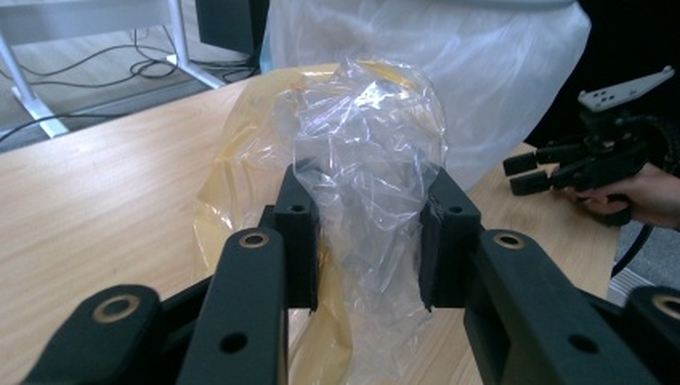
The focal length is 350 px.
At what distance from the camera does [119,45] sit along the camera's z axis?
207.1 centimetres

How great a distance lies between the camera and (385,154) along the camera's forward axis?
0.322ft

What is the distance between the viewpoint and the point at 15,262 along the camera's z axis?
300 millimetres

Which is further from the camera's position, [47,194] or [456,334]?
[47,194]

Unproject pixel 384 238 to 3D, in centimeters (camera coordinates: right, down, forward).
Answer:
(1.2, 1.2, 9.6)

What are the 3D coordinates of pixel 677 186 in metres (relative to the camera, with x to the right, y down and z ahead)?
(0.362, -0.006, 0.371)

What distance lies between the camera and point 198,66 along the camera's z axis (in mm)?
2008

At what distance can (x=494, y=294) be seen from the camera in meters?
0.068

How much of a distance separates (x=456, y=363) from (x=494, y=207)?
0.223 m

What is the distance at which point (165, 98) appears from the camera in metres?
1.700

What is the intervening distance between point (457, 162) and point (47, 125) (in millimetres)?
1715

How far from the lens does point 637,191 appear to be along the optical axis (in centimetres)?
38.5

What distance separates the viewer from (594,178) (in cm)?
37.5

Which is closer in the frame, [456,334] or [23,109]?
[456,334]

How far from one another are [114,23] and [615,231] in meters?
2.035

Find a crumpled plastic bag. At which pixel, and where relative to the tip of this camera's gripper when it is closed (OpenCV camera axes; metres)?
[361,161], offset (0.001, -0.004, -0.010)

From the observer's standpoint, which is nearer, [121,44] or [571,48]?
[571,48]

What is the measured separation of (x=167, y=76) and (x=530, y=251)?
2.145 metres
